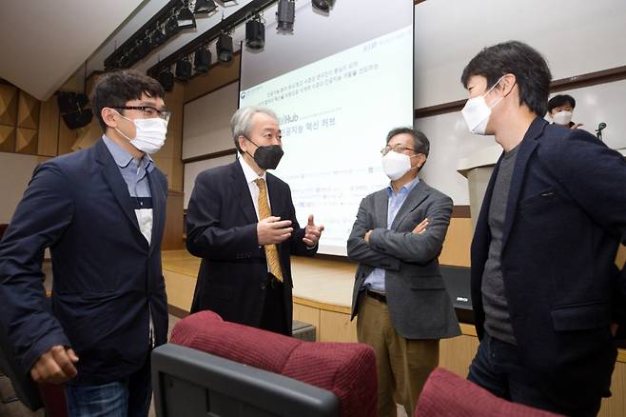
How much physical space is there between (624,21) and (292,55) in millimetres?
2848

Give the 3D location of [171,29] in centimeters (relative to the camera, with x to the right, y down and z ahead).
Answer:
(-161, -203, 445)

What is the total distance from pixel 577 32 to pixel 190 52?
15.5 feet

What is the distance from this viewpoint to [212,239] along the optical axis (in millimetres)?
1371

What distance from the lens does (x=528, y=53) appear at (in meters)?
1.08

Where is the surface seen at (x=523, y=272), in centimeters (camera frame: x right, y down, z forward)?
(49, 15, 91)

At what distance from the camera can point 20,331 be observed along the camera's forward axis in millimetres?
870

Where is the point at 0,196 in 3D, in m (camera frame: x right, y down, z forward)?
(-5.22, -0.20, 6.52)

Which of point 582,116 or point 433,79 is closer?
point 582,116

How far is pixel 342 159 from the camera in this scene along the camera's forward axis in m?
3.53

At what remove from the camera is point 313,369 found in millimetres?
526

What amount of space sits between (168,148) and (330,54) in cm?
419

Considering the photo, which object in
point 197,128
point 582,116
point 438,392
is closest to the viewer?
point 438,392

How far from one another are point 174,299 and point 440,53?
3.39 metres

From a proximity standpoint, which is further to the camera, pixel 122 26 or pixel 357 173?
pixel 122 26

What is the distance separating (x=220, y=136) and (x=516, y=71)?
5416mm

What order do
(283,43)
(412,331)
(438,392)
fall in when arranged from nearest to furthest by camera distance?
(438,392) → (412,331) → (283,43)

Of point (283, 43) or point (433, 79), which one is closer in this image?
point (433, 79)

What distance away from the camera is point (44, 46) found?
441 centimetres

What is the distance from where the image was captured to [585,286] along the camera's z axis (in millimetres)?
845

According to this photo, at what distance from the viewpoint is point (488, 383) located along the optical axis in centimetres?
105

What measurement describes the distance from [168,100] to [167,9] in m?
2.68

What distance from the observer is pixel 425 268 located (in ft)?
5.32
